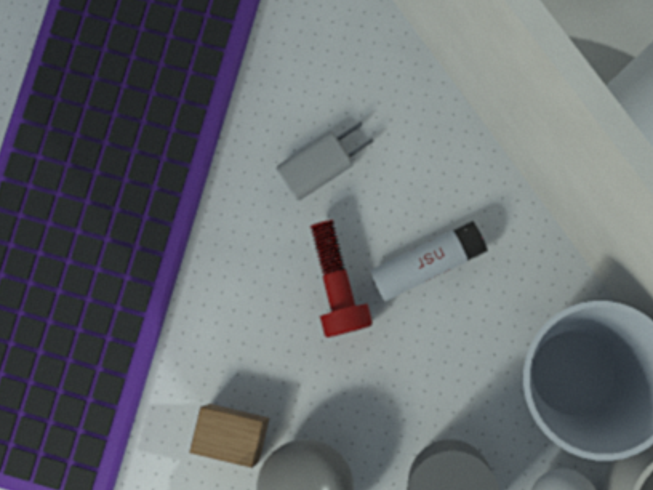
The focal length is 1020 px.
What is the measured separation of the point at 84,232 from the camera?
25.10 inches

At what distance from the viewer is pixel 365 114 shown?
2.106 feet

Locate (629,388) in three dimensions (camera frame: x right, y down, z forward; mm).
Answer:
(172, 81, 577)

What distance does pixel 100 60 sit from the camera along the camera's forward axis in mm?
647

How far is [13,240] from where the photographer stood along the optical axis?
2.094 ft

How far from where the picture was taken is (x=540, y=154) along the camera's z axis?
0.55m

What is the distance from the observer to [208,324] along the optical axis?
0.64 metres

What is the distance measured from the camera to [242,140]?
0.65 meters

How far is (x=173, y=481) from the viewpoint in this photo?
633mm

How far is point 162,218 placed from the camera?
631mm

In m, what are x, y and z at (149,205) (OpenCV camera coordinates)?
(-0.109, -0.024, 0.635)
